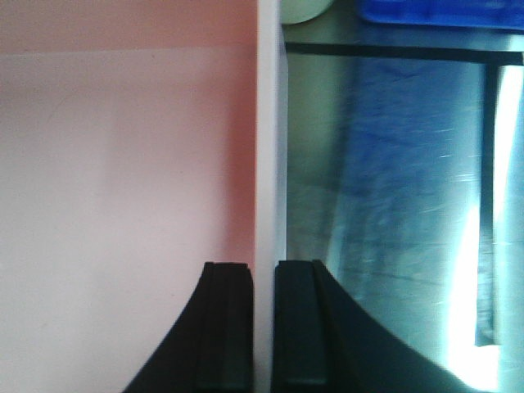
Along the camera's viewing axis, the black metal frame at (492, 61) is 39 cm out.
